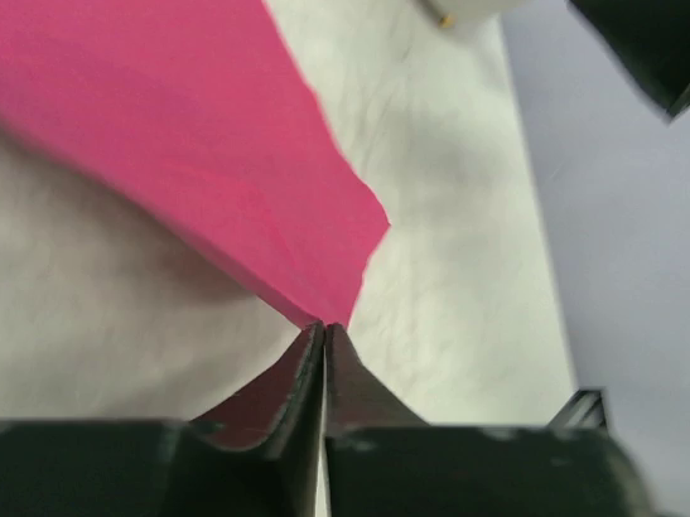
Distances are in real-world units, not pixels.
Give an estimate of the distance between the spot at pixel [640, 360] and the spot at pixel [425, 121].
40.8 centimeters
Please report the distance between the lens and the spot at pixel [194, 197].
23.3 centimeters
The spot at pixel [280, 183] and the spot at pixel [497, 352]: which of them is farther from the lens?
the spot at pixel [497, 352]
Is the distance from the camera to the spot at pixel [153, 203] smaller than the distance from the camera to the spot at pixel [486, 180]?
yes
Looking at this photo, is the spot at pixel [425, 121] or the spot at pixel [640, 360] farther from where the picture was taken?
the spot at pixel [640, 360]
